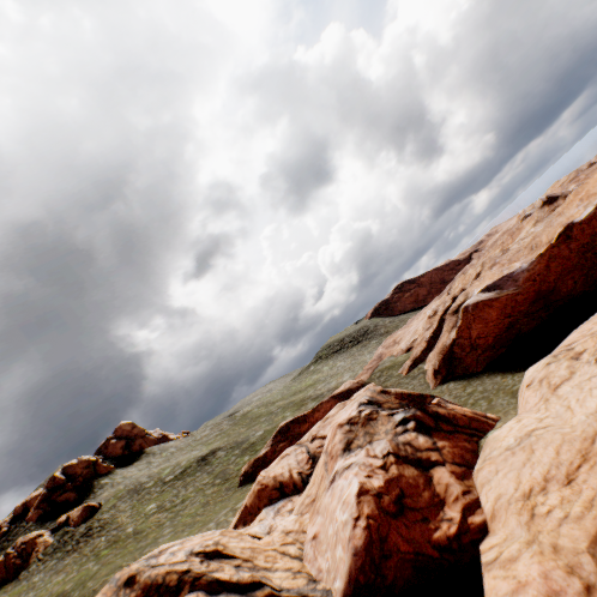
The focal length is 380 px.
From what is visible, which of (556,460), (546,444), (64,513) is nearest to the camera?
(556,460)

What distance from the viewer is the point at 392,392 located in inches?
1017

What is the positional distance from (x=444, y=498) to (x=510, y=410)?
1090 cm

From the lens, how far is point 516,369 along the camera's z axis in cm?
2845

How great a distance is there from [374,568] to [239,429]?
47.2 m

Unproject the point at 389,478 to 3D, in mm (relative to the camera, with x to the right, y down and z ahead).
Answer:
(4267, 8467, 17177)

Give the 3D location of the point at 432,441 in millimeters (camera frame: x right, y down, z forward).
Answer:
(6970, 7483, 18994)

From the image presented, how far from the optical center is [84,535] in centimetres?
4505

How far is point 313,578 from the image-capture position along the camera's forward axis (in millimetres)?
16368

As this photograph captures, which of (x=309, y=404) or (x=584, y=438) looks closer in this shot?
(x=584, y=438)

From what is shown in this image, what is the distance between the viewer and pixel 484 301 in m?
31.7

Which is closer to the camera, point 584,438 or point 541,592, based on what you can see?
point 541,592

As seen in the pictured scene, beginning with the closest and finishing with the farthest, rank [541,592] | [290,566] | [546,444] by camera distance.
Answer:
1. [541,592]
2. [546,444]
3. [290,566]

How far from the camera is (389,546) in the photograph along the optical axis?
14225 millimetres

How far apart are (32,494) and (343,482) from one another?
61511 mm

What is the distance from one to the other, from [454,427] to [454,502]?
18.9ft

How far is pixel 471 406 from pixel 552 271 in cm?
1462

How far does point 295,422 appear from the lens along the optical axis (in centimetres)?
4123

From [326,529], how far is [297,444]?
15.2 metres

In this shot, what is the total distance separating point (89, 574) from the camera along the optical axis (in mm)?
34893

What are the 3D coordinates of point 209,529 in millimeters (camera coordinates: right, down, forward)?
(-7205, 19112, 31345)

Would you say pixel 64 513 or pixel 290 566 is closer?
pixel 290 566

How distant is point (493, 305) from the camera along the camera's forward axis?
104 ft
